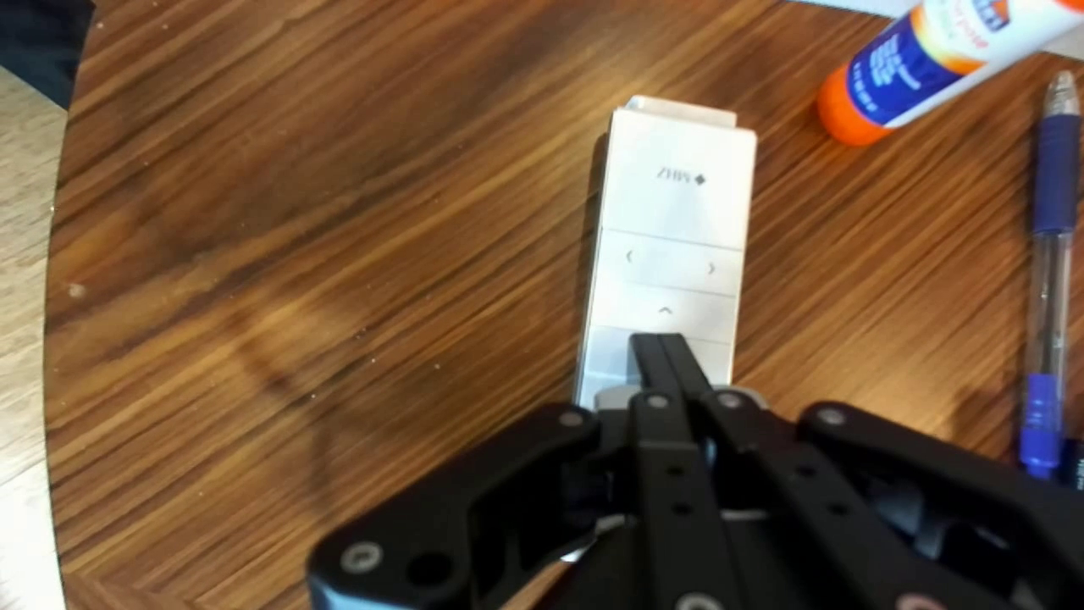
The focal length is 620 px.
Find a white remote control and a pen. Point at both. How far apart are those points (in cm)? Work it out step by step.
White remote control: pixel (677, 203), depth ~ 18.2 cm
Pen: pixel (1050, 279), depth ~ 20.5 cm
Offset in the image plane ~ 12.9 cm
Depth offset = 20.5 - 18.2 = 2.3 cm
Total distance = sqrt(offset in the image plane**2 + depth offset**2) = sqrt(12.9**2 + 2.3**2) = 13.1 cm
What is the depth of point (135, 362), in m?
0.173
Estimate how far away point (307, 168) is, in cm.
18.3
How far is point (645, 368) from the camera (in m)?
0.147
